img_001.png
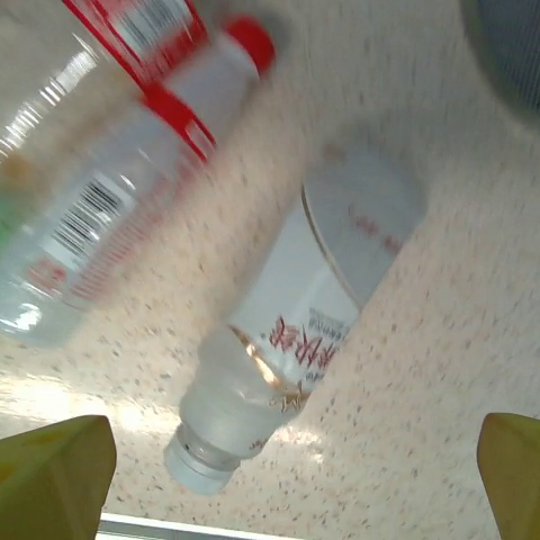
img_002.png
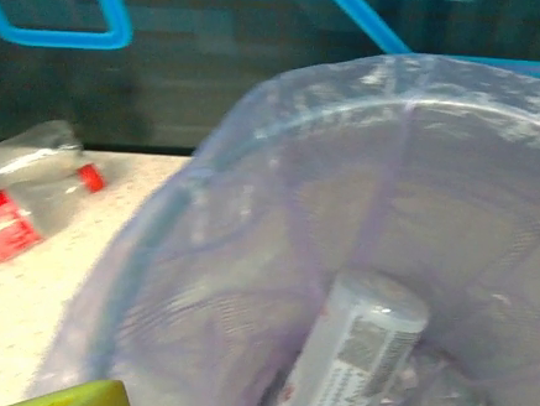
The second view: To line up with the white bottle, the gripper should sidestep right.
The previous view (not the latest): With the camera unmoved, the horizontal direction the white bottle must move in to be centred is right.
